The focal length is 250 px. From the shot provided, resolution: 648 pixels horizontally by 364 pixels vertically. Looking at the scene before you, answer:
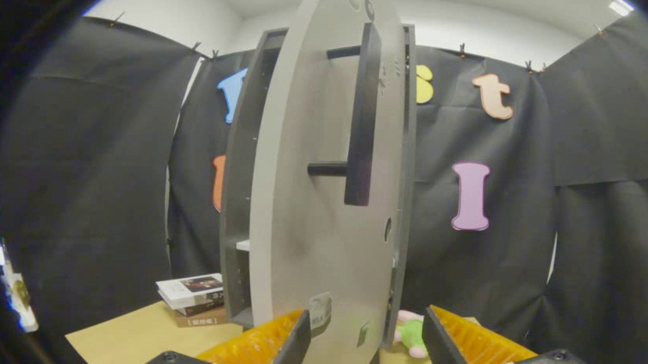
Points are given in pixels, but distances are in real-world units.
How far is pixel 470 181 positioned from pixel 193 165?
118.1cm

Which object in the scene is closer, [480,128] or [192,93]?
[480,128]

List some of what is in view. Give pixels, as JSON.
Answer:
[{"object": "shoe cabinet door", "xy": [313, 240]}]

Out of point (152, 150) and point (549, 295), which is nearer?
point (549, 295)

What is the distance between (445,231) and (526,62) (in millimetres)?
1141

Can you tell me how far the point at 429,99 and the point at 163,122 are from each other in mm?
1203

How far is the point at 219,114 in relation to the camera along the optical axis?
1082mm

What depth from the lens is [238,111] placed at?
1.725ft

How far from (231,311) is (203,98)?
1.118 metres

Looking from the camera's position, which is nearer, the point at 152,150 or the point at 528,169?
the point at 528,169

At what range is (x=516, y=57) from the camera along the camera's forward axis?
87.3 centimetres

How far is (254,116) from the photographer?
57.8 centimetres

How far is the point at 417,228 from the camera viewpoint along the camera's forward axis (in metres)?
0.893

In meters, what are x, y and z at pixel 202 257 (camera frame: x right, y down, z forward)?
(-0.560, 0.363, 0.992)

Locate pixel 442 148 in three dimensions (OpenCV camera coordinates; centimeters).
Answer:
(45.6, -16.5, 90.2)

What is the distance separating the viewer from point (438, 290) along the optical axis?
2.746ft

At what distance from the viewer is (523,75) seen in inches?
32.63

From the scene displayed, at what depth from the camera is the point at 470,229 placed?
0.829m
